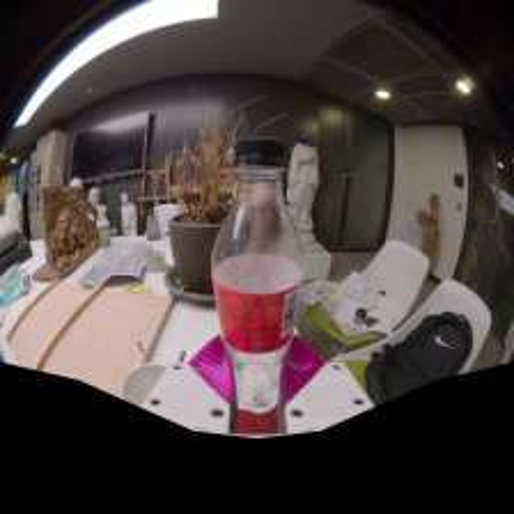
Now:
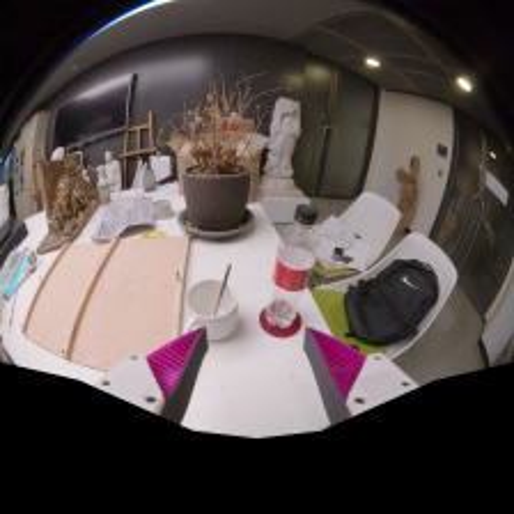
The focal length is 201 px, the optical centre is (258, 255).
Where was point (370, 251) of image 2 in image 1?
[397, 308]
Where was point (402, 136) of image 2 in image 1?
[420, 175]
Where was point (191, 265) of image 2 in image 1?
[165, 333]
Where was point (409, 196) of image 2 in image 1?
[432, 239]
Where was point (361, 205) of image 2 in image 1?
[385, 256]
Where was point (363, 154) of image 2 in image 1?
[384, 201]
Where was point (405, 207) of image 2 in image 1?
[428, 252]
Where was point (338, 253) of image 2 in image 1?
[361, 315]
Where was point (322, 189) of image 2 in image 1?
[344, 242]
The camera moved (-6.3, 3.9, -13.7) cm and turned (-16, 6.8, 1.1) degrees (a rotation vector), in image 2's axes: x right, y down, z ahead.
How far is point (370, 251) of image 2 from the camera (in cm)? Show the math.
Match in image 1: (397, 308)
Lens distortion: too large to triangulate
Depth ≈ 111.0 cm
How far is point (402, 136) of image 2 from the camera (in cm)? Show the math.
Match in image 1: (420, 175)
Lens distortion: too large to triangulate
Depth ≈ 223.5 cm
